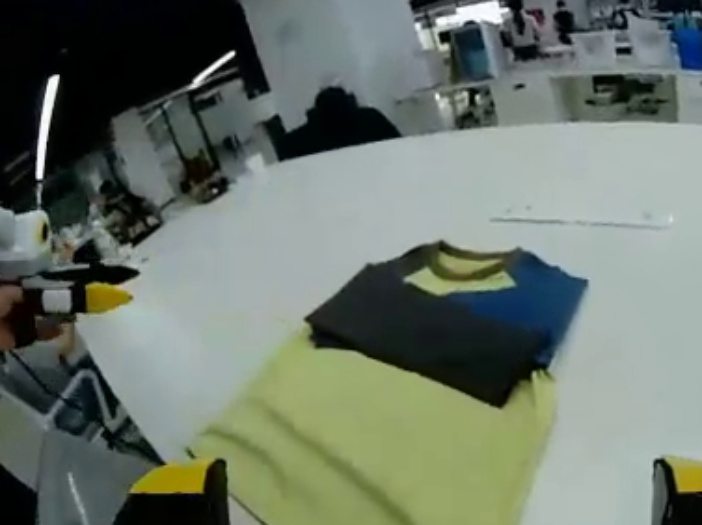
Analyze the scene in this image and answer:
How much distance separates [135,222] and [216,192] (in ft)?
14.06

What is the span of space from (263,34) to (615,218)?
3512 mm

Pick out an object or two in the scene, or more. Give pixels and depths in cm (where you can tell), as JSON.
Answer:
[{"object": "grey chair", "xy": [112, 496]}, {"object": "thin pale strip", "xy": [580, 218], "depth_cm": 51.6}]

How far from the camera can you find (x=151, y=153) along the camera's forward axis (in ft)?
18.44

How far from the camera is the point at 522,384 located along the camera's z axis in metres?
0.32

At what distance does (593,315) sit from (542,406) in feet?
0.44

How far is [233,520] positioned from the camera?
12.27 inches

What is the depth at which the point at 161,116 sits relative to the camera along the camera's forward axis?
221.81 inches

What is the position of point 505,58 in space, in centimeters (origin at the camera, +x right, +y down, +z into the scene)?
(93.6, -137.3, 221.1)

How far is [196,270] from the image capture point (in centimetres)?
95.6

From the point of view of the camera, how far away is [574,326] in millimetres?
352

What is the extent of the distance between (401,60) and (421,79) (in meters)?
0.66

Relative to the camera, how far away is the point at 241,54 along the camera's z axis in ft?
11.14

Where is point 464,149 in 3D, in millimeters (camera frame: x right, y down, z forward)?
(291, -304, 991)

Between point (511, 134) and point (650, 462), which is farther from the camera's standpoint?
point (511, 134)

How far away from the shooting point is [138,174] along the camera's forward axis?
17.995 ft

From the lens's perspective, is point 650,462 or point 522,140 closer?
point 650,462

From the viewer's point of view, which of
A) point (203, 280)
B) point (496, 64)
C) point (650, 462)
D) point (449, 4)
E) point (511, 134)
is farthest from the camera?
point (449, 4)
